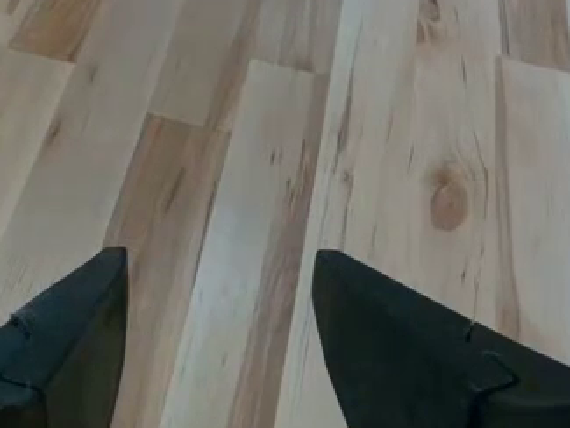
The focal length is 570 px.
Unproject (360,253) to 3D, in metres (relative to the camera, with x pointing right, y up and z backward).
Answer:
(0.033, -0.017, -0.270)

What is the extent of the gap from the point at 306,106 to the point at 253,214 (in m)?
0.068

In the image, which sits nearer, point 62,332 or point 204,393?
point 62,332

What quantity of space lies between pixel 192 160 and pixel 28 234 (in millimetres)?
83

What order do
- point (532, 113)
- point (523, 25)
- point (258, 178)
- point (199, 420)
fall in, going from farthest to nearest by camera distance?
1. point (523, 25)
2. point (532, 113)
3. point (258, 178)
4. point (199, 420)

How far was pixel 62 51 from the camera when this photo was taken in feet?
0.909

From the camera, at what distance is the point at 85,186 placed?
9.91 inches

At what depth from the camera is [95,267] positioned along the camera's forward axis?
9.1 centimetres

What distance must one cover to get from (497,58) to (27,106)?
10.06 inches

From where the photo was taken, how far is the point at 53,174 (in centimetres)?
25.0

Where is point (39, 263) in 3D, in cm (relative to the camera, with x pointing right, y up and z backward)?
(-10.6, -2.2, -23.4)

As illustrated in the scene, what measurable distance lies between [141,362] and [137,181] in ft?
0.268

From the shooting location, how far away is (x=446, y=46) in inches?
13.07

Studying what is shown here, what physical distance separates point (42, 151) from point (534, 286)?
0.234 meters

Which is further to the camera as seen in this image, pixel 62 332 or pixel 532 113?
pixel 532 113

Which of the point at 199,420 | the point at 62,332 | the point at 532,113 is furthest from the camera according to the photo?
the point at 532,113

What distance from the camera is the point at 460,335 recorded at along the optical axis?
0.078 m

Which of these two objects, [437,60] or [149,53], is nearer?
[149,53]

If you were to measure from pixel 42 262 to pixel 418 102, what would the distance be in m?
0.205

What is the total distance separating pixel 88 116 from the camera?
0.266m

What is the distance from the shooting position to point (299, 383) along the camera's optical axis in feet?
0.791

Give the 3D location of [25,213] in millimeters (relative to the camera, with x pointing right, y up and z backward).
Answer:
(-116, 0, -240)

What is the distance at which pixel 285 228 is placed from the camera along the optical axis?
0.874 ft
